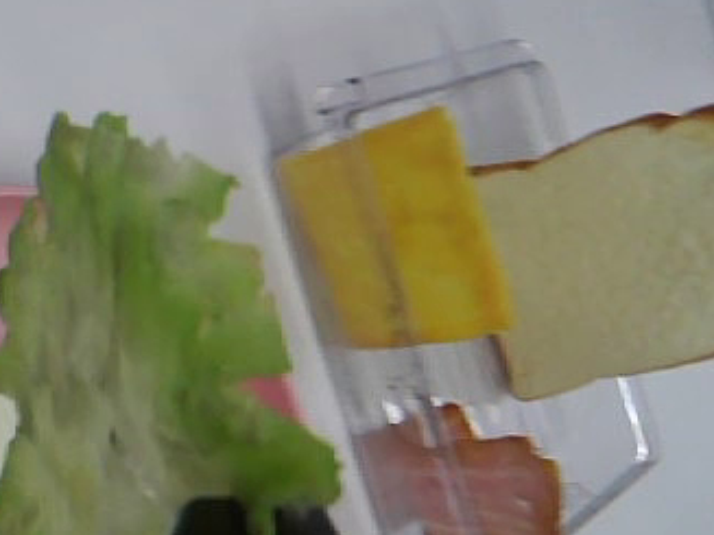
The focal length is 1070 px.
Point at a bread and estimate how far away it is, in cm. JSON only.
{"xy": [656, 241], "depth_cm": 43.1}
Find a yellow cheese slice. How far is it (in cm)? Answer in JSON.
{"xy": [385, 201], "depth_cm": 38.1}
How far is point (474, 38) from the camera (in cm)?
52.4
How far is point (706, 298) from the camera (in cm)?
42.5
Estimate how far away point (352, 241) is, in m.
0.397
